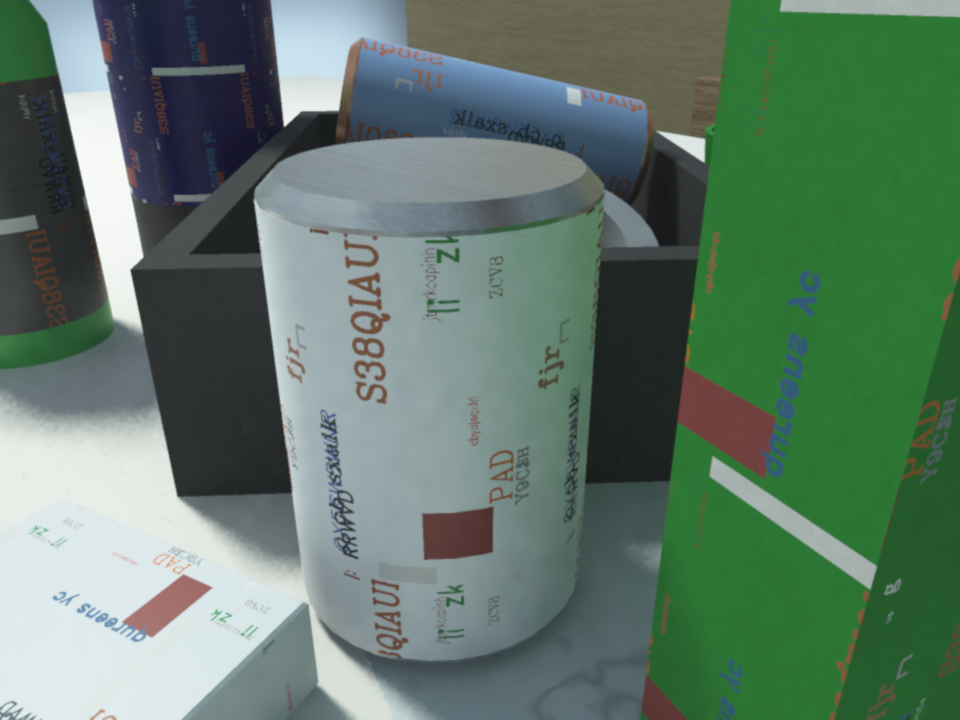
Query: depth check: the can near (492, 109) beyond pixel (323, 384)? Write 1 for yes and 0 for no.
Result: 1
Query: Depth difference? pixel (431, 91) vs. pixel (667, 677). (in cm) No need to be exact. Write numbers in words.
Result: Eighteen centimetres.
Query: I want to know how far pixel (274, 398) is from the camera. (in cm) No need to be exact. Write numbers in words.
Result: Twenty-three centimetres.
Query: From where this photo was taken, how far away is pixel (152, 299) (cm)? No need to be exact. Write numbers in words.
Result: Twenty-one centimetres.
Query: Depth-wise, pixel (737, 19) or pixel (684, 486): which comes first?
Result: Pixel (737, 19).
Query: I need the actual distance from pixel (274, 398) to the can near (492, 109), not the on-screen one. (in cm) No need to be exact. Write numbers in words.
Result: Sixteen centimetres.
